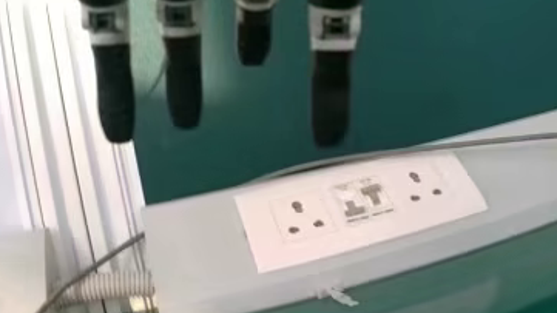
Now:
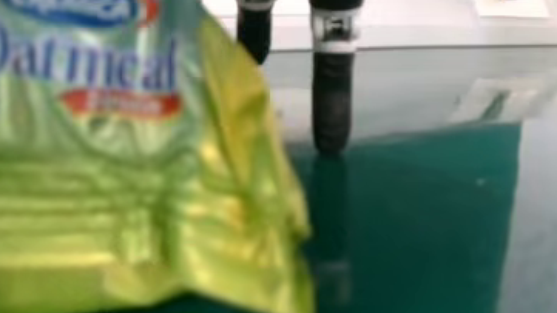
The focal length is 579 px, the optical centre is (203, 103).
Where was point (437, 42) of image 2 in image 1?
out of view
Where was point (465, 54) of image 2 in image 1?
out of view
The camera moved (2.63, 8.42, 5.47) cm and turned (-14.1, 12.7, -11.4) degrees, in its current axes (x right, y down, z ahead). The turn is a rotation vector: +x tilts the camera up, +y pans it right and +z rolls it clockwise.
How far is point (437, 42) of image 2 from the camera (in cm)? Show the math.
In image 1: out of view, so can't triangulate
Depth by eye: about 51.3 cm
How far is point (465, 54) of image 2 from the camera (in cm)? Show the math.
In image 1: out of view, so can't triangulate
Depth by eye: about 48.4 cm
